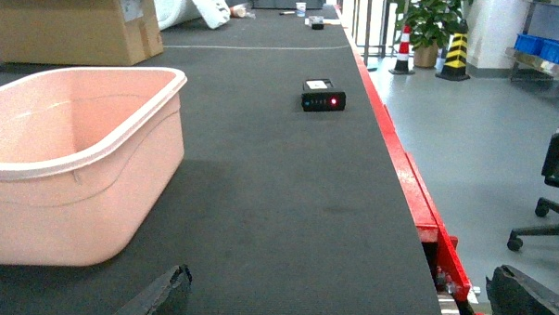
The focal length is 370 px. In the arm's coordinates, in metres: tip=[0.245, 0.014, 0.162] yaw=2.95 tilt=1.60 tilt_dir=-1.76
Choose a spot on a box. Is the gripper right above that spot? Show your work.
Box: at (67, 188)
Spot straight below the gripper: below the image
Offset right in the image ≈ -0.220 m
Offset up in the image ≈ 0.209 m
Image right, in the arm's axes = (cos(yaw), sin(yaw)) = (cos(2.95), sin(2.95)) = (-0.982, 0.190)
Image up, in the arm's axes = (-sin(yaw), cos(yaw)) = (-0.190, -0.982)
Move = offset right * image right + offset up * image up = -0.220 * (-0.982, 0.190) + 0.209 * (-0.190, -0.982) = (0.176, -0.247) m
Target = tip + move = (0.245, 0.014) + (0.176, -0.247) = (0.421, -0.233) m
Distance to move = sqrt(0.176^2 + (-0.247)^2) = 0.303 m
Lined up (within 0.02 m)? 0.303 >= 0.02, so no
